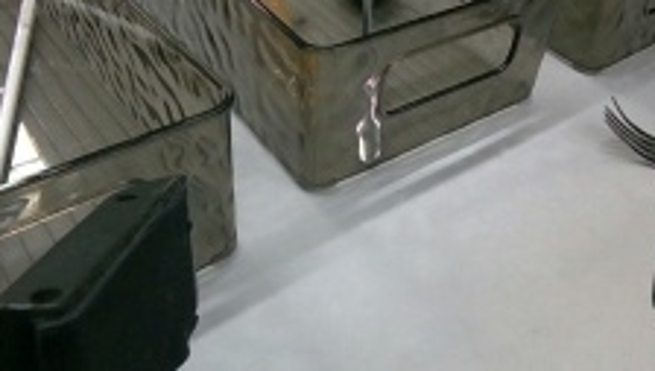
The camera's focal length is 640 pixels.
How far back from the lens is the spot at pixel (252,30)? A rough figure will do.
270 millimeters.
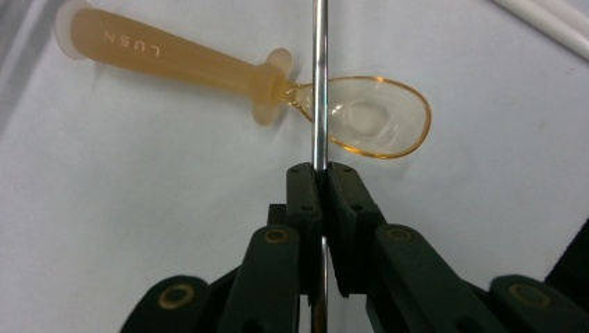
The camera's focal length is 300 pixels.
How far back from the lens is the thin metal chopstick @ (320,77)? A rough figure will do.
112 millimeters.
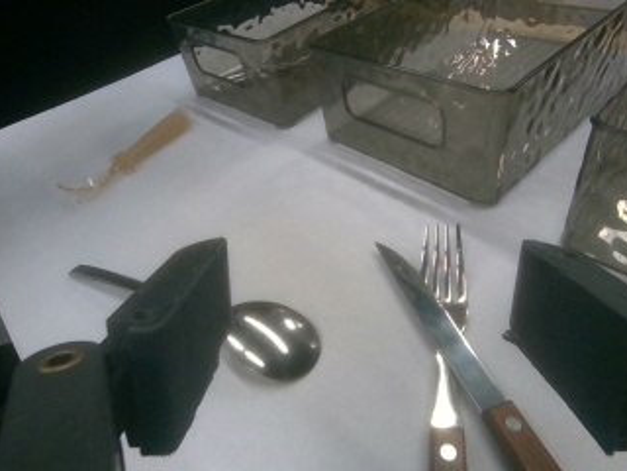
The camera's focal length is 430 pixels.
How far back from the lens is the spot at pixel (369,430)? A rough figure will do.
176 millimeters.
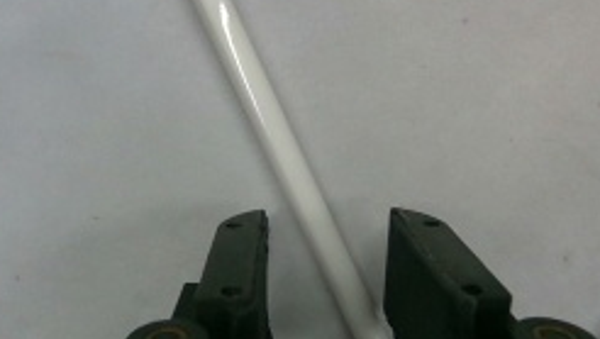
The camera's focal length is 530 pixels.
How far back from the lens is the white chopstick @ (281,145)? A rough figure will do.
114 millimeters.
